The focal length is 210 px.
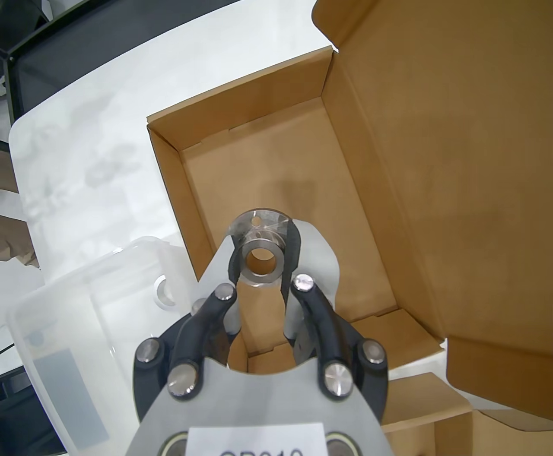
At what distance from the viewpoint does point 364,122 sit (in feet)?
0.646

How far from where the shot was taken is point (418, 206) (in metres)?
0.178

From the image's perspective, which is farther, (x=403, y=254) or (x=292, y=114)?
(x=292, y=114)

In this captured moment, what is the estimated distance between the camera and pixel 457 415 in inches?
8.47

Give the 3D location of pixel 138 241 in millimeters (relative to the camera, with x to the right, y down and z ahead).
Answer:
(-184, 24, 278)

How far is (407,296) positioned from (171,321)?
29.4 cm

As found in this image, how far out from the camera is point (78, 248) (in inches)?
11.01

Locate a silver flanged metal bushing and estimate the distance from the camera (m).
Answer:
(259,262), 0.132 m

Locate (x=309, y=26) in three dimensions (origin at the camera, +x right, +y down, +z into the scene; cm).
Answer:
(5.1, -28.2, 27.8)

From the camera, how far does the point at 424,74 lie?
0.138 meters

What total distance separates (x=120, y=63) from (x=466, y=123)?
429 mm

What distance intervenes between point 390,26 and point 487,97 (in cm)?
8.9

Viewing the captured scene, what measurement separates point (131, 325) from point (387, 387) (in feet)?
1.067

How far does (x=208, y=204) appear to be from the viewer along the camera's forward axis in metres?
0.271

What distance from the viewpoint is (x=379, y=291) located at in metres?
0.261

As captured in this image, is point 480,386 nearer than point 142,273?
Yes

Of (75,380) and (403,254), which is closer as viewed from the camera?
(403,254)

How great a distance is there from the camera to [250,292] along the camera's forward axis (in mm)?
268
